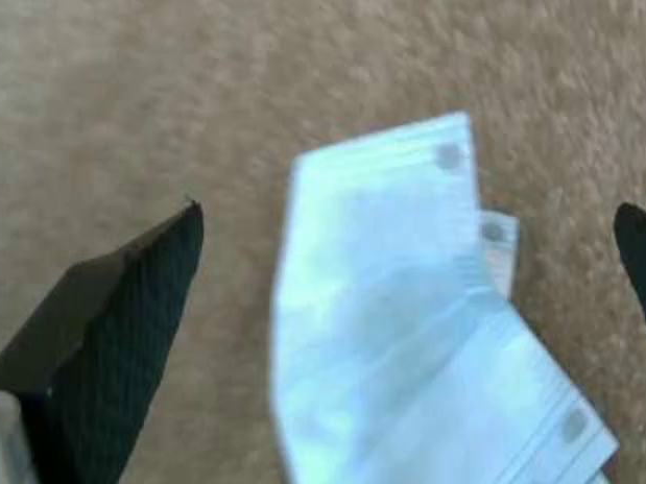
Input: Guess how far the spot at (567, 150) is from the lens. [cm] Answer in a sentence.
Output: The distance between the lens and the spot at (567, 150) is 19.7 centimetres.
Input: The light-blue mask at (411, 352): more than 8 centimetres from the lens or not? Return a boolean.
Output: True
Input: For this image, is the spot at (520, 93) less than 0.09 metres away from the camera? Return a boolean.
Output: False
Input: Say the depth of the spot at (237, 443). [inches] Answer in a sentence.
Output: The camera sees the spot at (237, 443) at a depth of 8.2 inches.
